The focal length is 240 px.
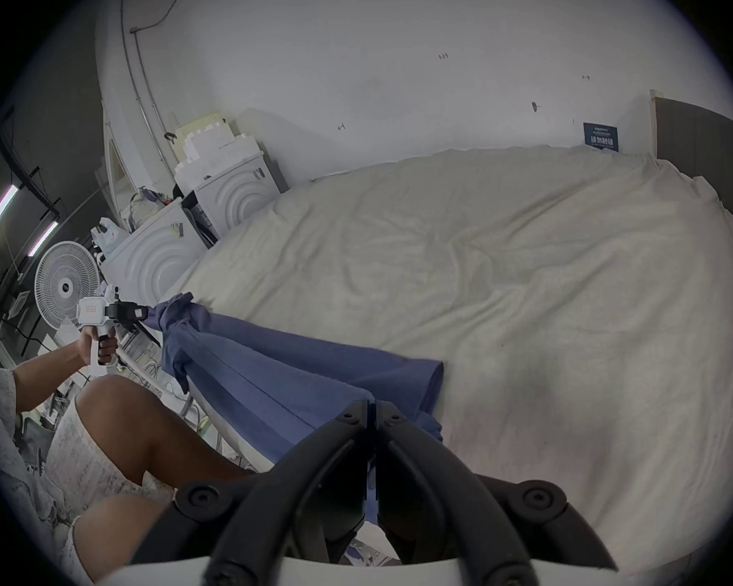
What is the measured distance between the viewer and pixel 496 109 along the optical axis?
2.300 ft

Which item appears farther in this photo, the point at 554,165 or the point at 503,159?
the point at 503,159

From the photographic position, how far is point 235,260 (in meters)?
0.644

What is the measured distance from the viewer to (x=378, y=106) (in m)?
0.936

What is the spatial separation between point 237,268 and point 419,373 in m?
0.578

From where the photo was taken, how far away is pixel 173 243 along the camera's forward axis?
3.118 ft

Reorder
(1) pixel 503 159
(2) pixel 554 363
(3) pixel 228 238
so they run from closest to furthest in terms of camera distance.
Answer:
(2) pixel 554 363 < (1) pixel 503 159 < (3) pixel 228 238

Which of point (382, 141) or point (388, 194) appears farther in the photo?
point (382, 141)

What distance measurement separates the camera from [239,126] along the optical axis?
1.353 meters

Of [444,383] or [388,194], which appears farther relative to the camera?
[388,194]

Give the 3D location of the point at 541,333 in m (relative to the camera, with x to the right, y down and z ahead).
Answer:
(0.157, 0.035, 0.171)

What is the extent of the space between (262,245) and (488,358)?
25.07 inches

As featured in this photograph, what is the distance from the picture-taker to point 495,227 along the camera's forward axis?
0.304 meters

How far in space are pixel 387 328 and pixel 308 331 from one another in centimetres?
10.5

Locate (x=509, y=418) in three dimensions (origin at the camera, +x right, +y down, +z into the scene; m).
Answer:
(0.104, 0.092, 0.135)

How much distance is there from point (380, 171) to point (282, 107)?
954 millimetres

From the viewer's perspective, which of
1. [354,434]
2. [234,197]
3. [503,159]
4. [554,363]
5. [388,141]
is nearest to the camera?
[354,434]

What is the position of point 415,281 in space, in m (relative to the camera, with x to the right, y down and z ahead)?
(0.060, -0.014, 0.285)

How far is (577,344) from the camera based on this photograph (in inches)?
5.77

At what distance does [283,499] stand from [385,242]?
0.371m

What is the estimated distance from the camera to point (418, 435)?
0.072 meters

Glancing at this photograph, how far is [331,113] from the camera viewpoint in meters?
1.061

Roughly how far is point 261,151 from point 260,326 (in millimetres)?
1529
